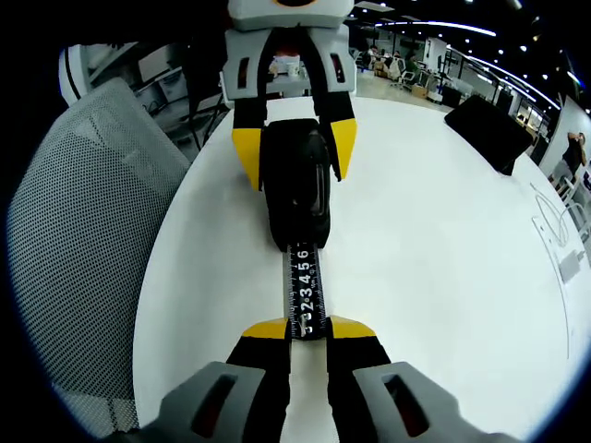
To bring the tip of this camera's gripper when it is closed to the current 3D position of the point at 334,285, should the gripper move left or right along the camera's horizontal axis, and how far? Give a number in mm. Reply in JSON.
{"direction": "right", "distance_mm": 19}

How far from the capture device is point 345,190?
199 millimetres

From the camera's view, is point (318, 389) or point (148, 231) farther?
point (148, 231)

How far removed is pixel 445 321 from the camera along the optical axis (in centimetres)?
11.1

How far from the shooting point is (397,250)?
15.4cm

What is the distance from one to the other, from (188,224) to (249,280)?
9.7 cm

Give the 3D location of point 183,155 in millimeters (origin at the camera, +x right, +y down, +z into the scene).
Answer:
(-189, -113, 253)

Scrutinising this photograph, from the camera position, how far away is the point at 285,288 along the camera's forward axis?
139mm

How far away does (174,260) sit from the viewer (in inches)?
6.08

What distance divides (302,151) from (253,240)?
0.090 metres

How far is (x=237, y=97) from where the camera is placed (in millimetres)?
108

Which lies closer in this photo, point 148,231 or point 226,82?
point 226,82

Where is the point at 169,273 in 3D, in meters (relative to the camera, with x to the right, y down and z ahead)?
(-0.123, 0.043, 0.146)

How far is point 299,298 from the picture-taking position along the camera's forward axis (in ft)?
0.412

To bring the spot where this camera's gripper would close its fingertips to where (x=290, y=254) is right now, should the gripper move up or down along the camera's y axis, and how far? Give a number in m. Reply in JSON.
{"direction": "up", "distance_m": 0.042}

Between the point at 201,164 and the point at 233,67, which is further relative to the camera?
the point at 201,164

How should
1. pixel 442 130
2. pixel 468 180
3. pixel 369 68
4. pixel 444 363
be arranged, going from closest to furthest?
pixel 444 363 → pixel 468 180 → pixel 442 130 → pixel 369 68

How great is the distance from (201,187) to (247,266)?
0.425 ft

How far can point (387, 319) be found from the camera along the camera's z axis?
120 mm

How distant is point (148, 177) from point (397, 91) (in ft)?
14.979

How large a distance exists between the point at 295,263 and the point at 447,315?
0.132m

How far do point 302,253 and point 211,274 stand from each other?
78 mm

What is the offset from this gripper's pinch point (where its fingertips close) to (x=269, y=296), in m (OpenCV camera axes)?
(-0.029, -0.011, 0.010)

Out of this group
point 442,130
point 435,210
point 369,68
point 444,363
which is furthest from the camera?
point 369,68

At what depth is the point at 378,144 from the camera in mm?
260

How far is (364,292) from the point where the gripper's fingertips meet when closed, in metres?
0.044

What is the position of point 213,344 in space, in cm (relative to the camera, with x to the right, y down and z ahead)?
(-6.4, 8.5, 11.2)
